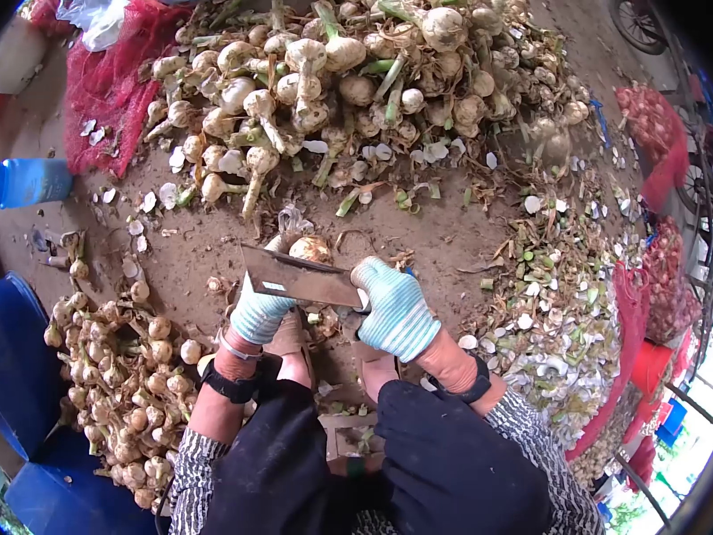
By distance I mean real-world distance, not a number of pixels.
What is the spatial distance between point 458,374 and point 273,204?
1.232 feet

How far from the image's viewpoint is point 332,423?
529 millimetres

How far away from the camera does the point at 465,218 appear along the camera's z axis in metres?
0.491

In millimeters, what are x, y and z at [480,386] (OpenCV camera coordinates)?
(141, 130, 263)

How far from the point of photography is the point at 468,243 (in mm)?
500

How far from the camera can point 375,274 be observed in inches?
10.95

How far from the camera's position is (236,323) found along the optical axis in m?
0.265

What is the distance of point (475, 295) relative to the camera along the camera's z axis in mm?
531

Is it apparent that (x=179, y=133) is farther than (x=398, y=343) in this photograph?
Yes

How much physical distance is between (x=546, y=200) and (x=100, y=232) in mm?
938

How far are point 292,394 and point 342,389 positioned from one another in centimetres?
22.7

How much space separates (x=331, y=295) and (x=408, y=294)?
0.075 m

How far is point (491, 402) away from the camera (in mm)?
266

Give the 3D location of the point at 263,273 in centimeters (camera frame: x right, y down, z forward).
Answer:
(-7.4, 0.4, 21.1)

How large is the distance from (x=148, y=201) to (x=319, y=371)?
1.562 ft

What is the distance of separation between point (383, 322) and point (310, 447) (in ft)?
0.468

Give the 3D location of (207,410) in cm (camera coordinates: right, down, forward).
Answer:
(-16.8, 16.2, 24.6)

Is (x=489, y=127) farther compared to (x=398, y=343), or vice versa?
(x=489, y=127)

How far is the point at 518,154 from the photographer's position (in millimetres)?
467

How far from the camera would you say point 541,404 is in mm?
520

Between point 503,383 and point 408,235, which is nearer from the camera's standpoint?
point 503,383
